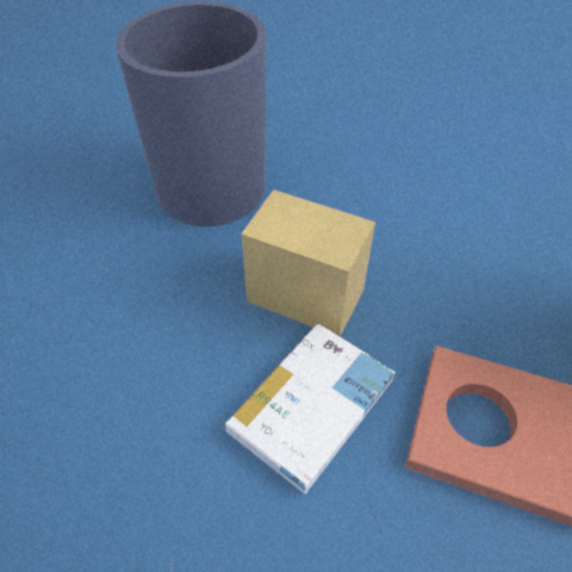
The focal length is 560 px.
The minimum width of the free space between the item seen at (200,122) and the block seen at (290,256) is 1.4 inches.
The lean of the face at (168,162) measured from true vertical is 2°.
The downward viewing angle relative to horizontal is 51°.
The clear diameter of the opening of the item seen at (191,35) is 2.5 inches.
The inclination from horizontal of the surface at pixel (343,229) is 0°.
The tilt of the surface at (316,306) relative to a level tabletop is 90°.
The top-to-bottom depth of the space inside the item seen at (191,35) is 3.6 inches.
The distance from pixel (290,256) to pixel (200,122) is 3.1 inches.
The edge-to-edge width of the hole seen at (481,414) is 1.1 inches.
